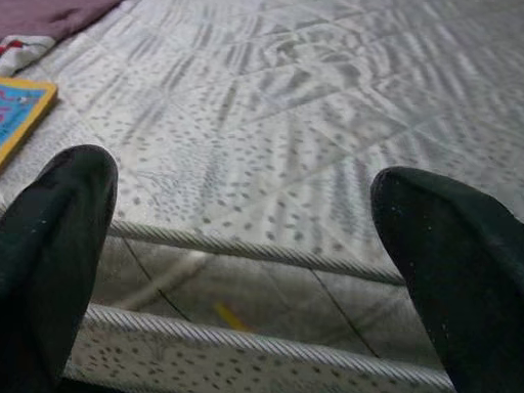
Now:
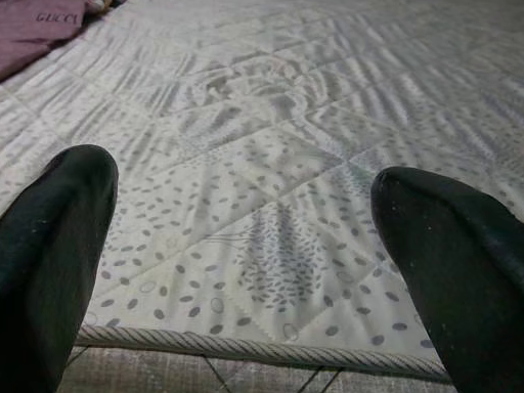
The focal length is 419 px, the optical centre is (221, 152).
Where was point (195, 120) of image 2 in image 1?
[272, 80]
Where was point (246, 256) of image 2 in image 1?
[334, 198]
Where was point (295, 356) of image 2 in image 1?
[381, 276]
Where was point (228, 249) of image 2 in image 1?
[318, 192]
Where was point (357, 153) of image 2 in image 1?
[420, 122]
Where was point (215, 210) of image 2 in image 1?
[302, 159]
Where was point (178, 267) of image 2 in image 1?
[279, 202]
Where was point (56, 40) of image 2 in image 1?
out of view
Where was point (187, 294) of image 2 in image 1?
[290, 223]
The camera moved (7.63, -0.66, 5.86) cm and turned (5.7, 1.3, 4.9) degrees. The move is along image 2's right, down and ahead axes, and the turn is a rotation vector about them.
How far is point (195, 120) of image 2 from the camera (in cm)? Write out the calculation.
Same point in image 1: (272, 80)
Lens distortion: small
Without the rotation = (272, 80) rotated by (-5.7, -1.3, -4.9) degrees = (257, 119)
Disparity in x = 257 - 195 = 62 px
Pixels from centre = 257 - 221 = 36 px
Depth = (focal length · move right - pixels from centre · move ahead) / disparity = (419 · 7.63 - 36 · 5.86) / 62 = (3196.97 - 210.96) / 62 = 2986.01 / 62 = 48.2 cm
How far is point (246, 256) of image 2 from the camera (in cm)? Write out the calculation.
Same point in image 1: (334, 198)
Lens distortion: small
Without the rotation = (334, 198) rotated by (-5.7, -1.3, -4.9) degrees = (331, 231)
Disparity in x = 331 - 246 = 85 px
Pixels from centre = 331 - 221 = 110 px
Depth = (focal length · move right - pixels from centre · move ahead) / disparity = (419 · 7.63 - 110 · 5.86) / 85 = (3196.97 - 644.6) / 85 = 2552.37 / 85 = 30.0 cm
